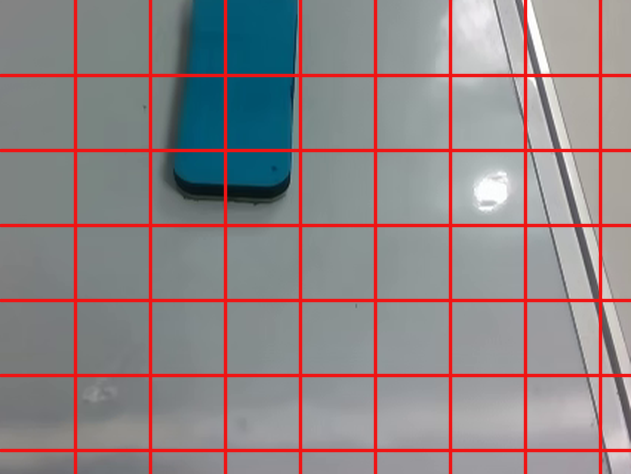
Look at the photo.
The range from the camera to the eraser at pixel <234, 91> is 15.6 inches.
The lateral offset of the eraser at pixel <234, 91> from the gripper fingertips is 0.3 inches to the left.
